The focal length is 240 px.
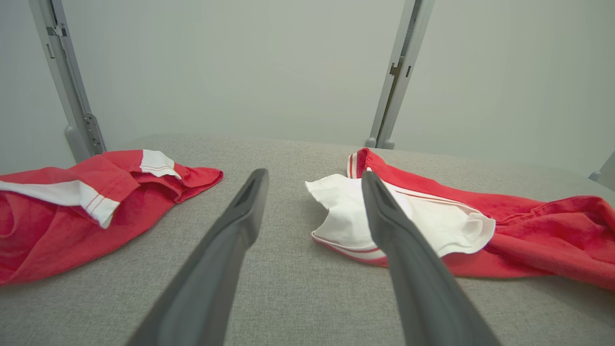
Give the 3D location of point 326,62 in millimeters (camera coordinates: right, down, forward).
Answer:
(59, -327, 735)

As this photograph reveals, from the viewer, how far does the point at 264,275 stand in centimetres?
21.2

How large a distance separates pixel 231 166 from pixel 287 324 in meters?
0.234

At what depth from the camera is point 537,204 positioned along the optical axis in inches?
12.33

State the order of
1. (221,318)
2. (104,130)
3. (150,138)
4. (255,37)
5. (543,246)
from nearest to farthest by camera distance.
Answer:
(221,318), (543,246), (150,138), (255,37), (104,130)

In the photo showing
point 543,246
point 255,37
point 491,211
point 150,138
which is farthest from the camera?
point 255,37

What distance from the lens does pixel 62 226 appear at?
187mm

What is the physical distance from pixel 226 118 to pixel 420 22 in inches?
27.00

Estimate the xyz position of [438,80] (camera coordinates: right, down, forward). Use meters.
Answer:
(0.438, -0.287, 0.776)

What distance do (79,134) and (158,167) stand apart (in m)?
0.677

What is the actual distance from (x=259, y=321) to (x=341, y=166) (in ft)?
0.842

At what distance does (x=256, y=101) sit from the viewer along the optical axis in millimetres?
782

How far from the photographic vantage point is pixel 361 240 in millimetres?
220

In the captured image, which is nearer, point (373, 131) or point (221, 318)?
point (221, 318)

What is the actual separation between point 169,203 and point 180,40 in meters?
0.625

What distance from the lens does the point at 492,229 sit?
231mm

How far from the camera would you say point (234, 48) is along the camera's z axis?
0.698 m

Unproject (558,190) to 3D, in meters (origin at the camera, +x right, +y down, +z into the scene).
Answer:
(0.483, 0.047, 0.428)

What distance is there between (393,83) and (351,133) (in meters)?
0.217

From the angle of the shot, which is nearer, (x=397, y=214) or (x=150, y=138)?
(x=397, y=214)

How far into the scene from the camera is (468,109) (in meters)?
0.831

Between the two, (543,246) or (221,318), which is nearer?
(221,318)

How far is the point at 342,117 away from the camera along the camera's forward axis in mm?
831
